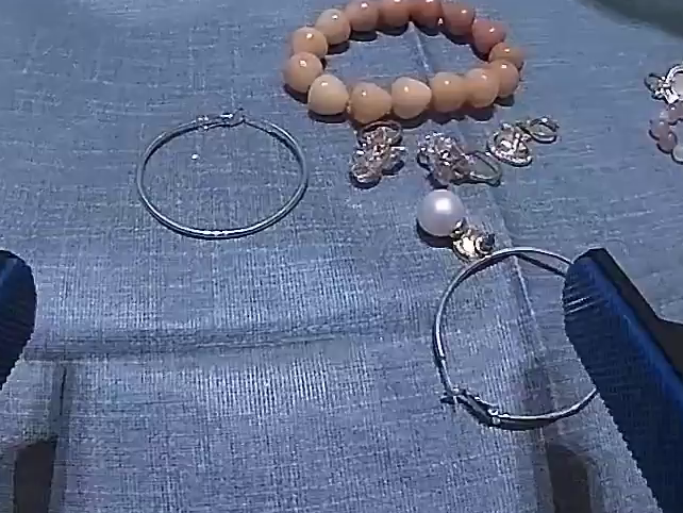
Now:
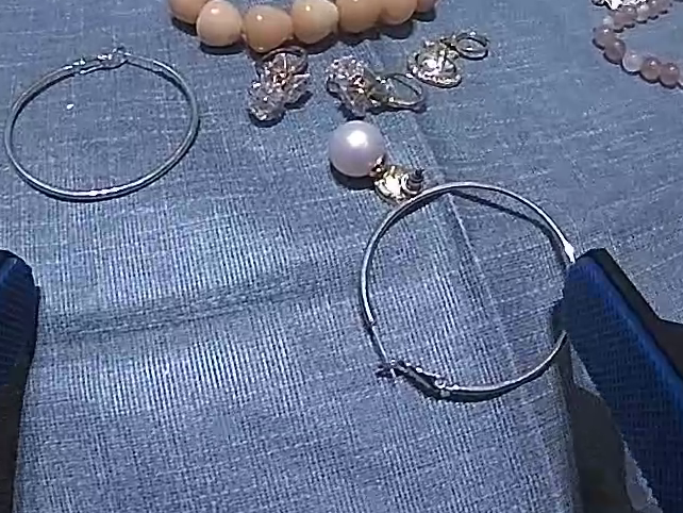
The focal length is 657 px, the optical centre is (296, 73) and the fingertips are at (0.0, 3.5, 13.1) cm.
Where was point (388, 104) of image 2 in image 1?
[469, 177]
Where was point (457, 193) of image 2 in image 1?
[522, 256]
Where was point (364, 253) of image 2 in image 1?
[440, 300]
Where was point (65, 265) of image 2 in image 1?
[187, 289]
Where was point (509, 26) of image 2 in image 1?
[577, 115]
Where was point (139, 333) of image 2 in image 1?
[247, 350]
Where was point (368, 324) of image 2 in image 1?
[438, 358]
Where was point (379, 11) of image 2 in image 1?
[466, 95]
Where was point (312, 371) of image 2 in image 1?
[388, 393]
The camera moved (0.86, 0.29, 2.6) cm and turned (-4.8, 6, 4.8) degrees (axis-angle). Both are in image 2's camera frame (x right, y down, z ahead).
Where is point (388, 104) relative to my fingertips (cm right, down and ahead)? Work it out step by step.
Match in image 1: (469, 177)
Lens distortion: too large to triangulate
Estimated depth ≈ 15.5 cm
Right of the camera = (x - centre x) * depth / focal length = (388 - 296) * 15.5 / 657 = 2.2 cm
Down from the camera = (y - centre y) * depth / focal length = (104 - 73) * 15.5 / 657 = 0.7 cm
From the fingertips = (right, down, depth) - fingertips = (2.2, 0.7, 15.5) - (0.0, 3.5, 13.1) = (2.2, -2.8, 2.4) cm
Would closing now pinch that exact spot? no
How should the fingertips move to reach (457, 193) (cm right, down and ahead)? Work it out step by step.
Match in image 1: (522, 256)
Lens distortion: too large to triangulate
Estimated depth ≈ 13.9 cm
Right of the camera = (x - centre x) * depth / focal length = (457 - 296) * 13.9 / 657 = 3.4 cm
Down from the camera = (y - centre y) * depth / focal length = (193 - 73) * 13.9 / 657 = 2.5 cm
From the fingertips = (right, down, depth) - fingertips = (3.4, 2.5, 13.9) - (0.0, 3.5, 13.1) = (3.4, -1.0, 0.8) cm
Would closing now pinch that exact spot? maybe
